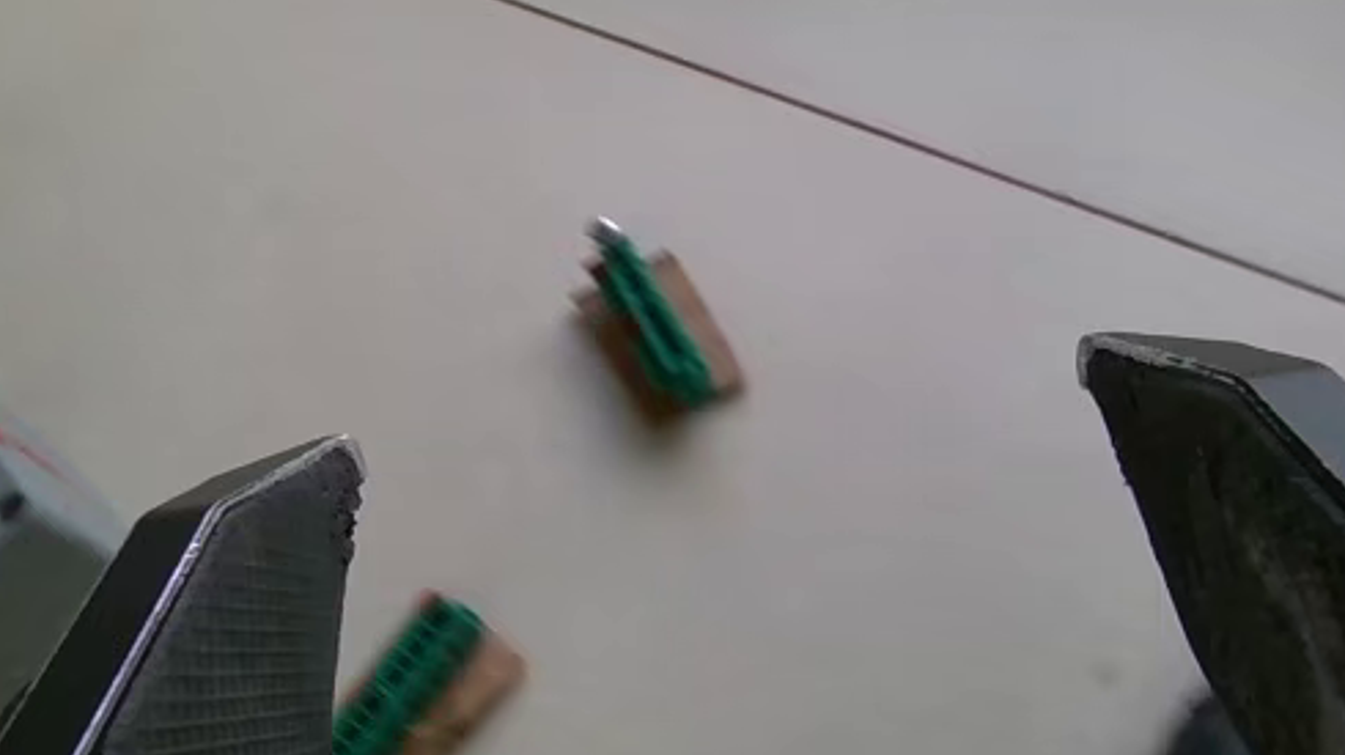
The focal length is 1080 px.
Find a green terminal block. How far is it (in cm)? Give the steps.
Location: (673, 361)
Edges: (593, 230), (698, 405)
Size in pixels = √((698 - 593)² + (405 - 230)²) = 204 px
Actual size ≈ 4.8 cm
Depth = focal length × actual size / size in pixels = 1080 × 4.8 / 204 = 25.4 cm
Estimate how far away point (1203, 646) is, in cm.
8.3
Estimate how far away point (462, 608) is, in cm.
21.9
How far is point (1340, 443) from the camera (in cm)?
6.9
